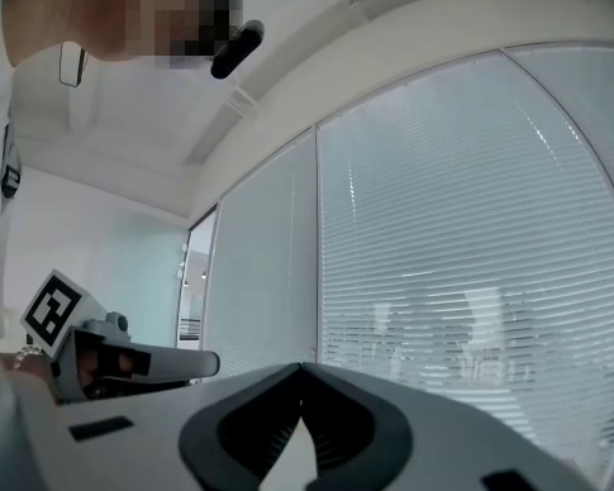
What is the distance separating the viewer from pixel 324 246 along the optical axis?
79.9 centimetres

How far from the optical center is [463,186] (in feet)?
1.632

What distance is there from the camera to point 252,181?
1405 mm

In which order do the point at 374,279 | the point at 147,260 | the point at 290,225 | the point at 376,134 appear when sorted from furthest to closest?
the point at 147,260
the point at 290,225
the point at 376,134
the point at 374,279

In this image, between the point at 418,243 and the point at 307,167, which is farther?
the point at 307,167

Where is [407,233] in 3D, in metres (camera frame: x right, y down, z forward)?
(0.328, -0.046, 0.588)

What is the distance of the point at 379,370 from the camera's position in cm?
50.4

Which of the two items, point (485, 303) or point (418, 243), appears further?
point (418, 243)

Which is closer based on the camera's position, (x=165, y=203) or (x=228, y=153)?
(x=228, y=153)

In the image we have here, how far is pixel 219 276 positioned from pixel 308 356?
0.968 metres

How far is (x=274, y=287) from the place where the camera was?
0.927m

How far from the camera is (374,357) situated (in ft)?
1.737

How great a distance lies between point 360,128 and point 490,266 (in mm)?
817

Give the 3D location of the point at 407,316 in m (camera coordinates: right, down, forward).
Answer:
(0.303, 0.211, 0.508)

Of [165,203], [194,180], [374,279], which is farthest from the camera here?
[194,180]

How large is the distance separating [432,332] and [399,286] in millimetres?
171

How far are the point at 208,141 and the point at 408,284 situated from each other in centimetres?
287.3

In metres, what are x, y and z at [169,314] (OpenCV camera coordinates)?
(-1.666, 0.778, 1.919)

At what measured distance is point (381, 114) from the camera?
799 millimetres

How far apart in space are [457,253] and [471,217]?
0.122 meters

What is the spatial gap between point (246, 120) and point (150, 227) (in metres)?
1.706

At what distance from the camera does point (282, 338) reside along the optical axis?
2.618ft

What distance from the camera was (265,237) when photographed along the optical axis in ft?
3.586
